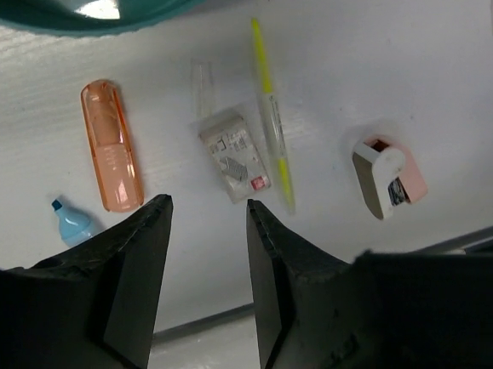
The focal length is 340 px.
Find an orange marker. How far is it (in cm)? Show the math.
Pixel: (111, 144)
Endpoints: (90, 151), (130, 142)
Size in pixels = sqrt((130 - 90)^2 + (151 - 142)^2) = 41 px
Physical size ≈ 2.5 cm
Distance from the camera = focal length * physical size / size in pixels = 340 * 2.5 / 41 = 20.7 cm
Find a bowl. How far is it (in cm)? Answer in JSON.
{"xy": [49, 8], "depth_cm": 16.9}
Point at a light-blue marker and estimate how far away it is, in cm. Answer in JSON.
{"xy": [75, 223], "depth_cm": 22.2}
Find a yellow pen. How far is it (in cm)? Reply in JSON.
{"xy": [272, 114], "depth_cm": 22.5}
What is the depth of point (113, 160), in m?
0.208
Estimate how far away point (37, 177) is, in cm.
21.4
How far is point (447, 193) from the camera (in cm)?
28.8
